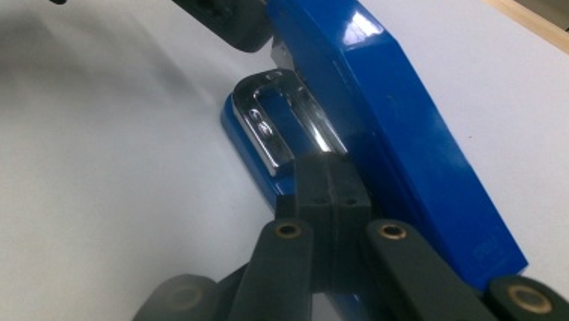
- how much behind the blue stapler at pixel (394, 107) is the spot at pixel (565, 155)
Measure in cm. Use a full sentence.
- How much farther the spot at pixel (565, 155) is than the blue stapler at pixel (394, 107) from the camera: 7.5 cm.
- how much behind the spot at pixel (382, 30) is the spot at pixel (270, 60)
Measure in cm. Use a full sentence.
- How much farther the spot at pixel (270, 60) is than the spot at pixel (382, 30) from the camera: 8.3 cm.
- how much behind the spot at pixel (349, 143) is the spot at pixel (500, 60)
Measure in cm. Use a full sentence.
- How much farther the spot at pixel (500, 60) is than the spot at pixel (349, 143) from the camera: 12.1 cm.
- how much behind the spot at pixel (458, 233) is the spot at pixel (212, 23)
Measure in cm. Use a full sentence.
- How much farther the spot at pixel (212, 23) is than the spot at pixel (458, 233) from the camera: 3.9 cm.
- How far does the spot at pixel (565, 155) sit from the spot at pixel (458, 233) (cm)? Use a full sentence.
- The spot at pixel (458, 233) and the spot at pixel (565, 155) are 13.2 cm apart.
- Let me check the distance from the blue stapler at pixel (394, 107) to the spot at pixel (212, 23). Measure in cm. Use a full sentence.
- Measured point to point, the blue stapler at pixel (394, 107) and the spot at pixel (212, 23) are 7.3 cm apart.
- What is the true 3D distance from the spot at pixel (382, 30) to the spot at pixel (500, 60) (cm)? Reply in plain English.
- Straight-line distance, the spot at pixel (382, 30) to the spot at pixel (500, 60): 16.7 cm.
